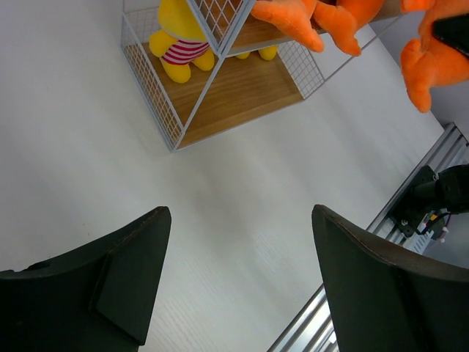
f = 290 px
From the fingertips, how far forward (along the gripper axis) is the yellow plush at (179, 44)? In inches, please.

Roughly 13.2 in

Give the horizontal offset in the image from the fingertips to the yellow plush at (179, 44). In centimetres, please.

Left by 9.0 cm

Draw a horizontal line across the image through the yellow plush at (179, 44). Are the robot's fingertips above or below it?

Below

